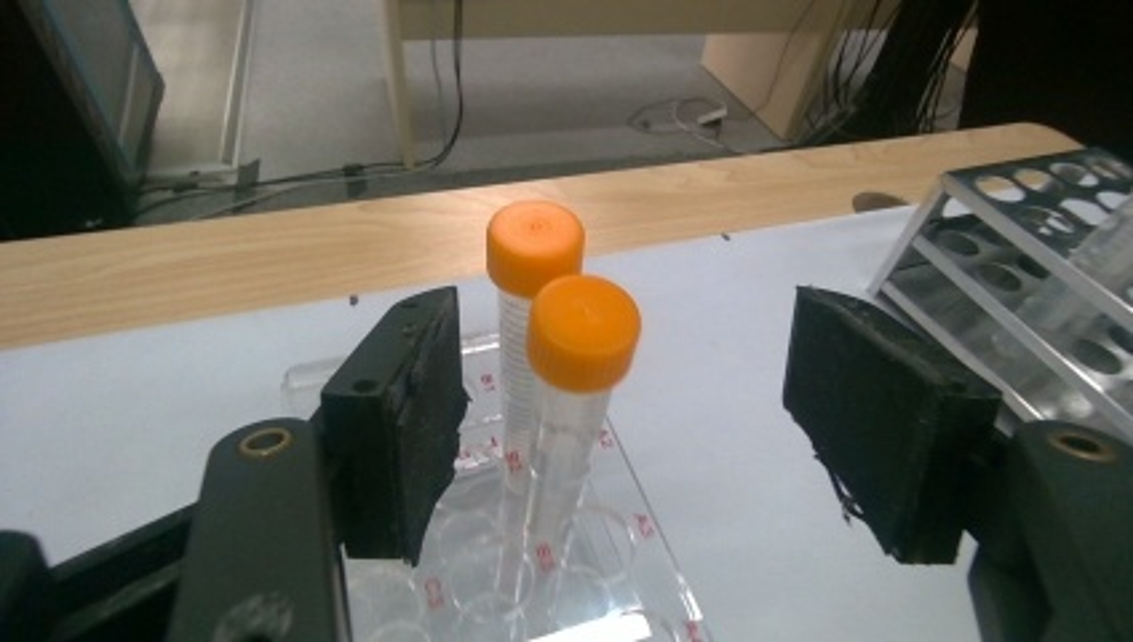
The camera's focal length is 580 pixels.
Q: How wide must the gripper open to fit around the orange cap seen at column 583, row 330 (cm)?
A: 2.0 cm.
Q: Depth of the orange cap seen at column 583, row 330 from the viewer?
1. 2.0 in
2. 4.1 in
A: 2.
